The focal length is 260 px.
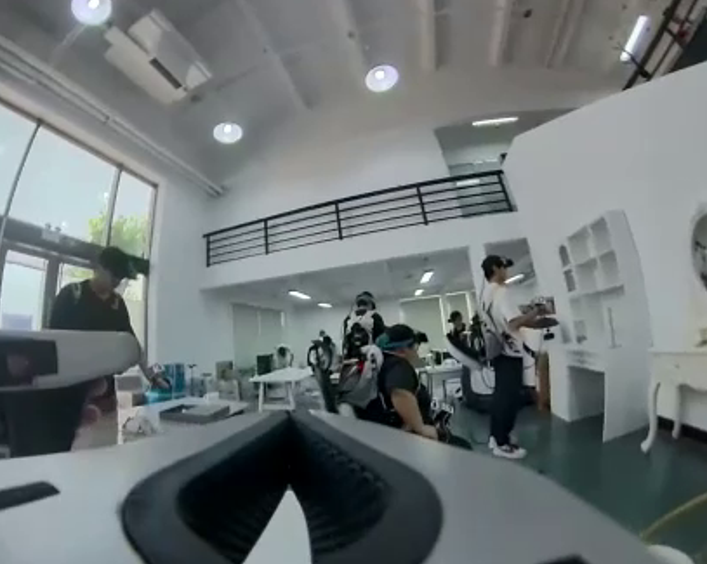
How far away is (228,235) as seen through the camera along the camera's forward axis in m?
5.19

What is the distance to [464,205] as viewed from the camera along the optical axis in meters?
4.35

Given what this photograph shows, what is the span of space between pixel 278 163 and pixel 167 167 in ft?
7.84

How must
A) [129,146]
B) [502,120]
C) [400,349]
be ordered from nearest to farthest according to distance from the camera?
[400,349], [129,146], [502,120]

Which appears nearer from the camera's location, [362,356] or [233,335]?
[362,356]

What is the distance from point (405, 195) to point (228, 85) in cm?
394.6

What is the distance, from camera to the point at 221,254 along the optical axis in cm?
515.7

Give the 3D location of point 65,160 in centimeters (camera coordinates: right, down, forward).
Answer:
(-420.7, -194.3, 224.4)

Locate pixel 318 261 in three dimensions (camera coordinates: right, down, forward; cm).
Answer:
(-60.1, -37.0, 456.9)

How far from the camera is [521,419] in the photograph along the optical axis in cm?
254.6

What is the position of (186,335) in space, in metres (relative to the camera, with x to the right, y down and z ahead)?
(-3.217, 1.074, 4.361)

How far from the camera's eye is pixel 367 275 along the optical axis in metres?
5.34

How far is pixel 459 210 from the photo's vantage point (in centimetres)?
444.3

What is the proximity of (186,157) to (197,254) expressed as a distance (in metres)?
2.14

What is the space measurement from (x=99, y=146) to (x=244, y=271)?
138.87 inches

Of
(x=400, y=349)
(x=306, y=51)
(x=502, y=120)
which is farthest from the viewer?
(x=502, y=120)

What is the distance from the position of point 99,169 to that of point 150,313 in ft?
8.97

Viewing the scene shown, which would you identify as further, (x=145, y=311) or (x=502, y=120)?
(x=502, y=120)

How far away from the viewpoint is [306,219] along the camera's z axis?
16.095 feet

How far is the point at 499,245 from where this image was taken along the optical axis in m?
4.22

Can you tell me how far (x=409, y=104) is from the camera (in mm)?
4818

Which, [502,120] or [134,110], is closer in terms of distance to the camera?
[134,110]

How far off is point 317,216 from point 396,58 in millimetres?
3556
